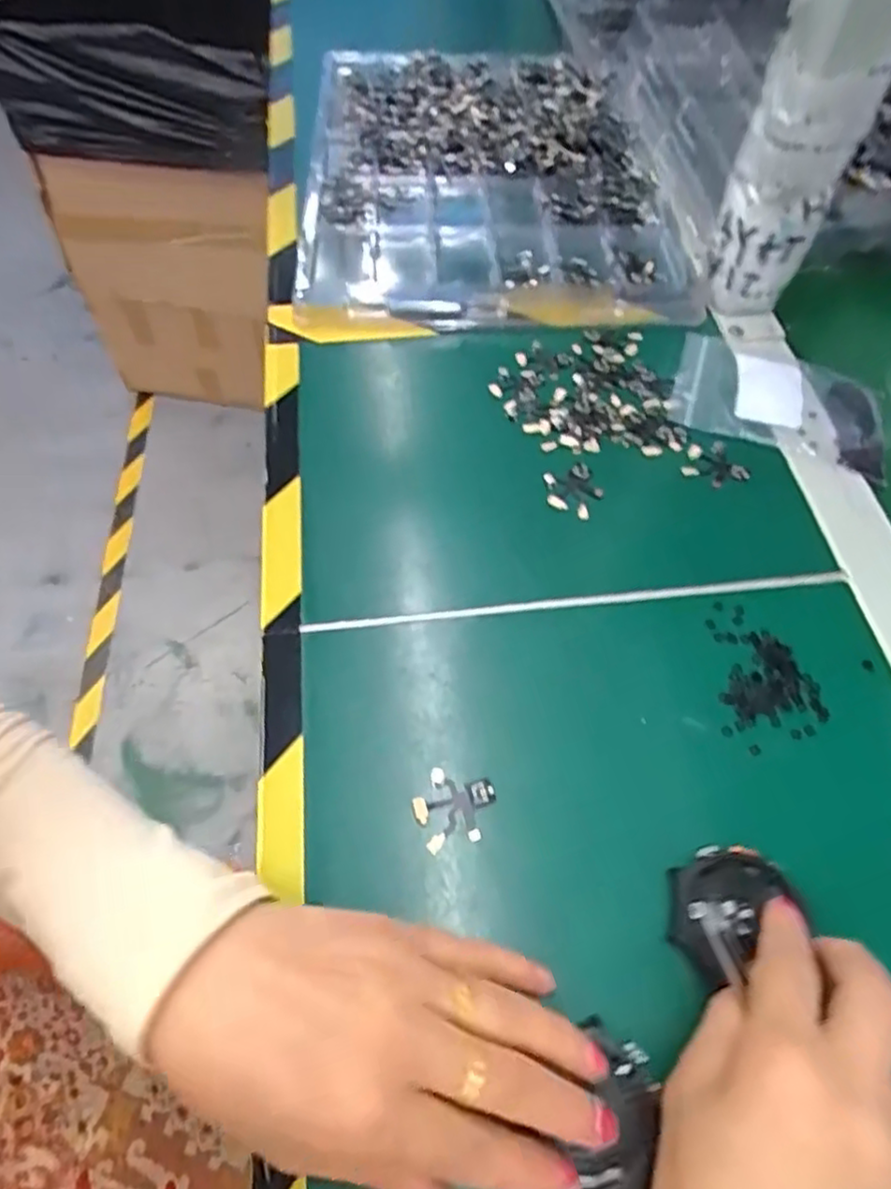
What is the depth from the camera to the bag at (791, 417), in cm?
42.5
